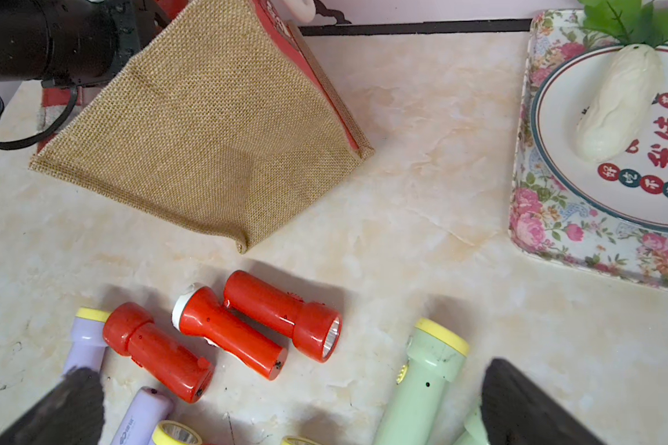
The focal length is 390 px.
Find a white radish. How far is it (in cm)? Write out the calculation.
Location: (613, 122)
Edge pixels: (592, 161), (651, 47)
Span in the image = √((651 - 592)² + (161 - 47)²) = 128 px
Actual span ≈ 12.2 cm
Depth = focal length × actual span / span in the image = 390 × 12.2 / 128 = 37.2 cm
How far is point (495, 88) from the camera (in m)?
0.469
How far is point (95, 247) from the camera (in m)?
0.516
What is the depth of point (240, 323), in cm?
38.6
